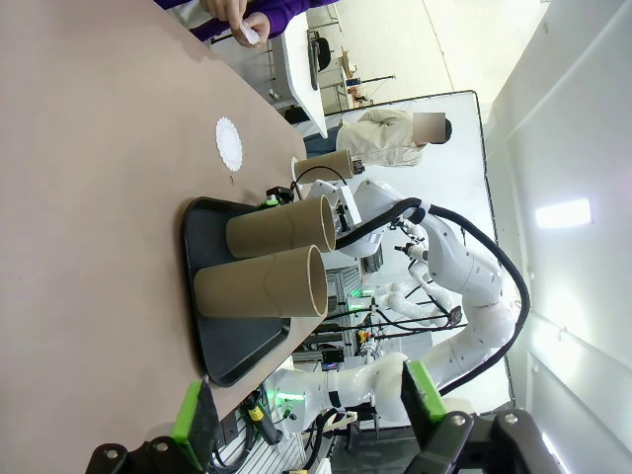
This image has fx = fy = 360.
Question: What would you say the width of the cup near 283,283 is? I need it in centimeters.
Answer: 7.2 cm

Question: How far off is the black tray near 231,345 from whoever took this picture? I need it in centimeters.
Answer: 50.8 cm

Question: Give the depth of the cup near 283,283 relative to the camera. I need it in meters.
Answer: 0.383 m

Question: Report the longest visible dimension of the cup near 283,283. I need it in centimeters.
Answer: 16.7 cm

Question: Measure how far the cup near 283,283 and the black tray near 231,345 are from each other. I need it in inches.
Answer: 7.3 in

